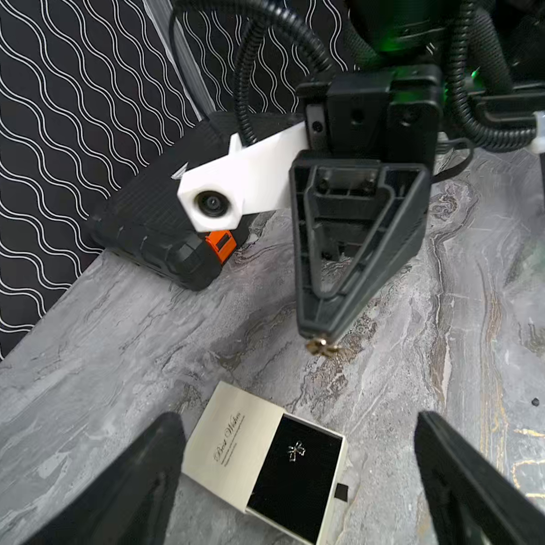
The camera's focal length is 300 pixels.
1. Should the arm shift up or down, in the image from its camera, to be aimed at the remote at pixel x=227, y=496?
no remote in this image
